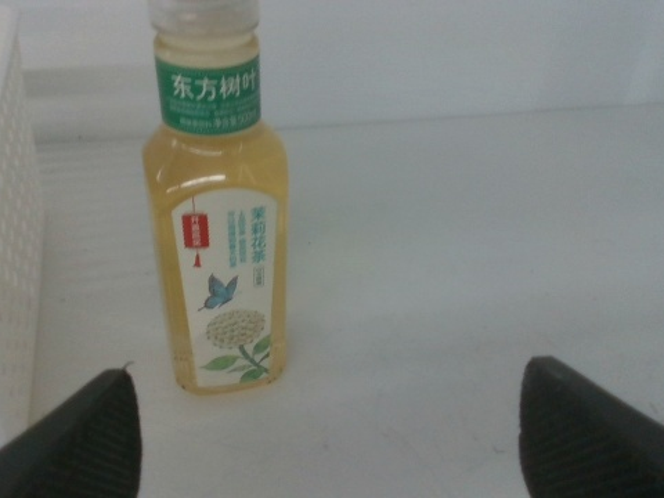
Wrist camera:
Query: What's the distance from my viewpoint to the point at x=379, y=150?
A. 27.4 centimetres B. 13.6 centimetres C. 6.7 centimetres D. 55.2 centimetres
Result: D
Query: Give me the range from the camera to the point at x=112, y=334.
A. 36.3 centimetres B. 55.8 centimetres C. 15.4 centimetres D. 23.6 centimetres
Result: A
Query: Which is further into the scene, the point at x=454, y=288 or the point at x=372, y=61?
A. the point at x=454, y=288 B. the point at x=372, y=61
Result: B
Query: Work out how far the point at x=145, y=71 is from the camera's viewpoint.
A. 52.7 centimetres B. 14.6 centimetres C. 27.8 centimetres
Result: A
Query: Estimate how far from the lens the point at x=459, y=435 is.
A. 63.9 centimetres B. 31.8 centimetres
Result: B
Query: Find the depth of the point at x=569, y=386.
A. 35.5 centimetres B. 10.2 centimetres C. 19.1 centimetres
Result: B
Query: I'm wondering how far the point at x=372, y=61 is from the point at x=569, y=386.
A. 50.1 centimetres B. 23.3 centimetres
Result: A
